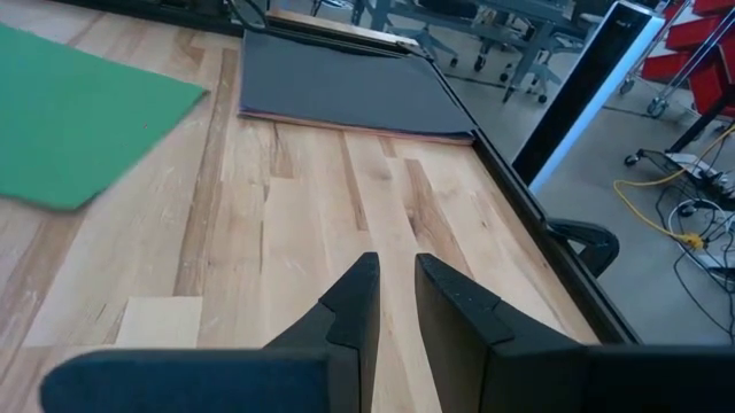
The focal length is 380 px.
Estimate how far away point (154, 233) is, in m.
0.28
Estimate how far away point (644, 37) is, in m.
1.15
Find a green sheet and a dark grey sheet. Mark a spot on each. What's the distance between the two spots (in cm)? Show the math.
Green sheet: pixel (90, 109), depth ≈ 35.8 cm
Dark grey sheet: pixel (317, 84), depth ≈ 49.9 cm
Offset in the image plane ≈ 21.4 cm
Depth offset = 49.9 - 35.8 = 14.1 cm
Distance = sqrt(offset in the image plane^2 + depth offset^2) = sqrt(21.4^2 + 14.1^2) = 25.6 cm
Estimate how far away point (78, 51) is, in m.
0.43
